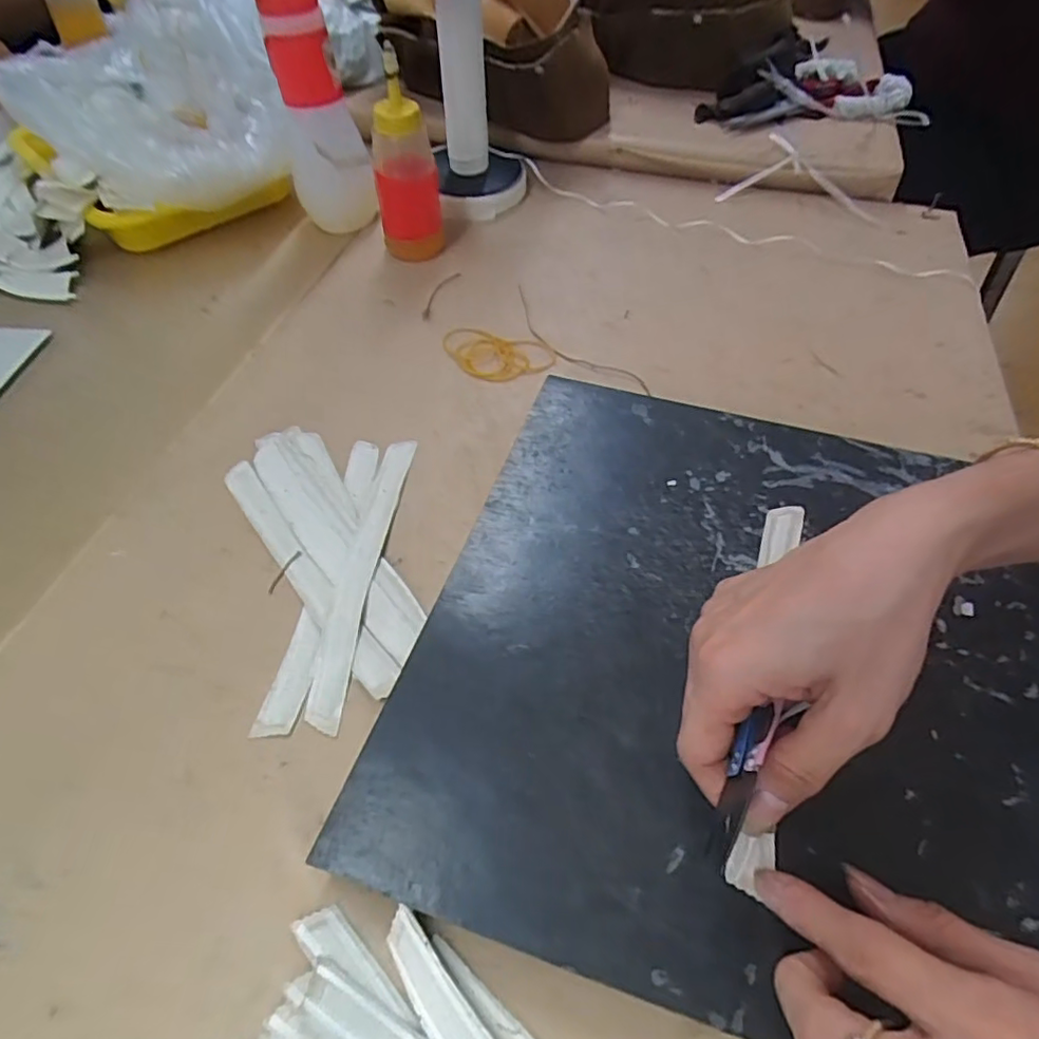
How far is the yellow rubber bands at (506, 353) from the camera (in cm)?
47.1
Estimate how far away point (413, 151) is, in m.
0.490
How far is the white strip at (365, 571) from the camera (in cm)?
35.0
